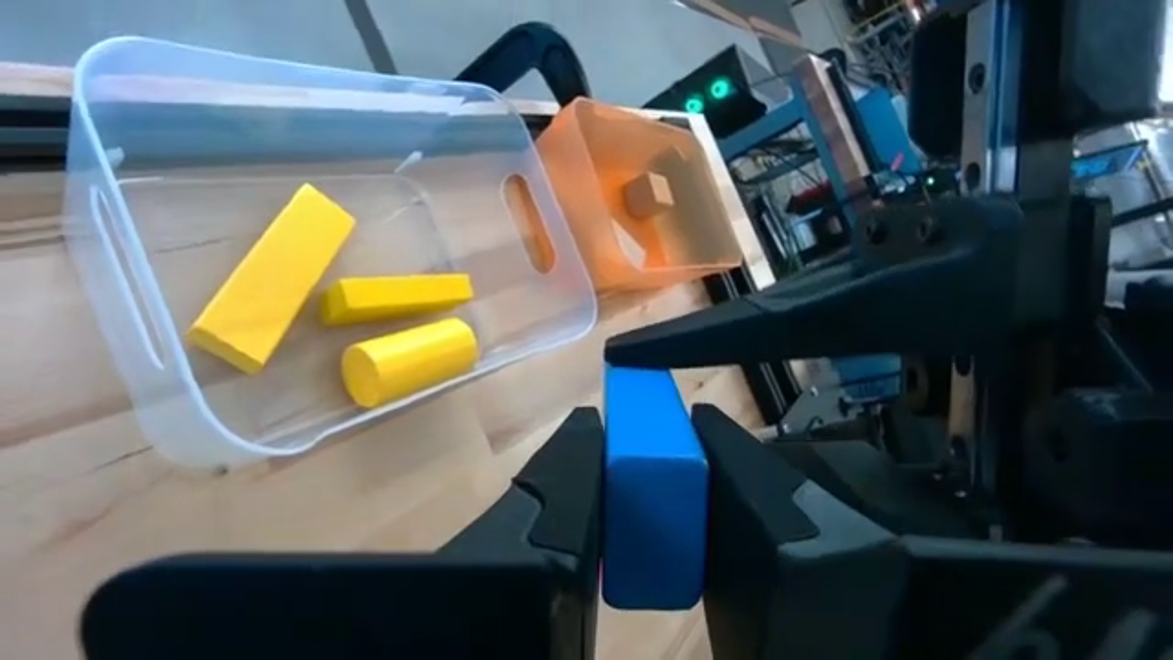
(1) Please state where the blue bar is relative to the camera as three numbers (x, y, z) in centimetres, using axes x right, y down, z forward.
Solution: (0.8, 1.9, 7.9)
